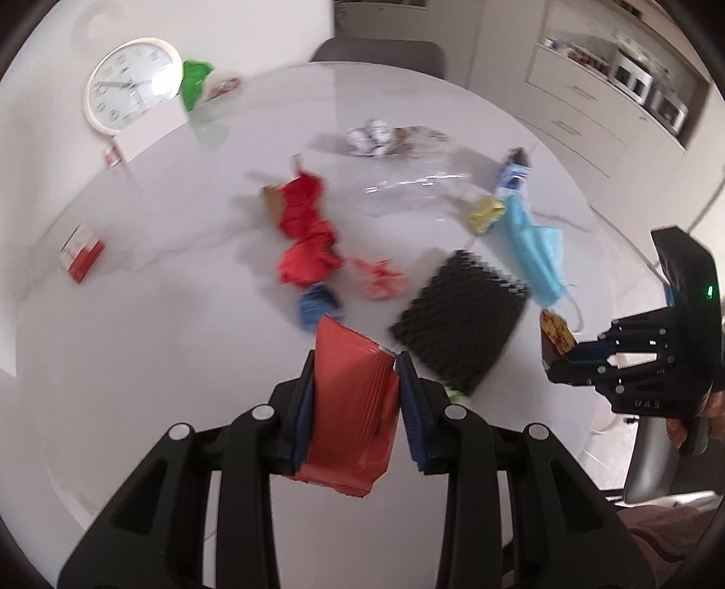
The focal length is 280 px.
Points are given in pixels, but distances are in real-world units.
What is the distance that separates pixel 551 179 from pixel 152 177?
0.744 metres

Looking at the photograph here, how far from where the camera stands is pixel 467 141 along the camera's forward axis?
0.422 meters

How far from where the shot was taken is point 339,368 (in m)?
0.099

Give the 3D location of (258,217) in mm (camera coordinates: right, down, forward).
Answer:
(-122, -98, 323)

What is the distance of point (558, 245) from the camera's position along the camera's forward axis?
0.280 meters

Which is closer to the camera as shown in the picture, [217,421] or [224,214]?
[217,421]

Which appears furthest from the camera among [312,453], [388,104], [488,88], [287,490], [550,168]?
[488,88]

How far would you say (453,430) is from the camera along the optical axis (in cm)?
6.8

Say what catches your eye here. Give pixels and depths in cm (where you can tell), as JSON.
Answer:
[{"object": "green wrapper", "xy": [195, 82], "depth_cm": 47.2}, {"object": "small red box", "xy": [82, 256]}, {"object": "chair", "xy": [381, 52]}, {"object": "flat red wrapper", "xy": [351, 408], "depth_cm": 9.3}, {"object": "white wall clock", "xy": [129, 84]}, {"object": "white table", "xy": [159, 363], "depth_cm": 23.2}]

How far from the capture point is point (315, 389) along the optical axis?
95 mm

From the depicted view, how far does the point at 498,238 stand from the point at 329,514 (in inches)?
13.65

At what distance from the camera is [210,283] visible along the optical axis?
278mm

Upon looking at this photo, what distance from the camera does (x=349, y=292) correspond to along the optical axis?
0.896ft

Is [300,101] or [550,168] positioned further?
[300,101]

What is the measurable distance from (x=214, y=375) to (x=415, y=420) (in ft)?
0.719

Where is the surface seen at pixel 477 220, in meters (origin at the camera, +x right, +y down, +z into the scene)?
(0.147, -0.093, 0.311)

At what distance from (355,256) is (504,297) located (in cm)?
16.1

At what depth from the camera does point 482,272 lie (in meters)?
0.266
